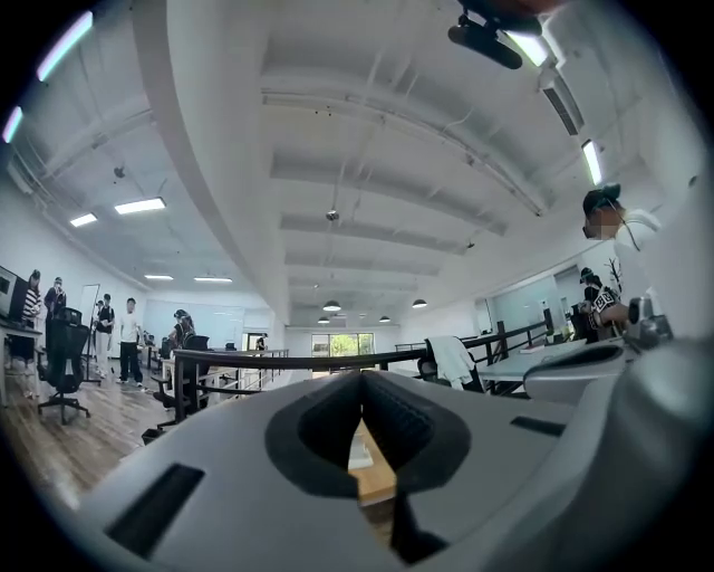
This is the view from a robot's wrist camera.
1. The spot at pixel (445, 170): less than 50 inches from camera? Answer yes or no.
No
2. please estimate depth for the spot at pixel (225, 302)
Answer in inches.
183 inches
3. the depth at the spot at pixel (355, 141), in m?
1.95 meters
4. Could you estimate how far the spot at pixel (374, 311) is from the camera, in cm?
687 centimeters
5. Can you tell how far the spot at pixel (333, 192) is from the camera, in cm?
288 centimeters
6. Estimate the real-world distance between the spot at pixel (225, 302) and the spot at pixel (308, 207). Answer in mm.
4174 millimeters
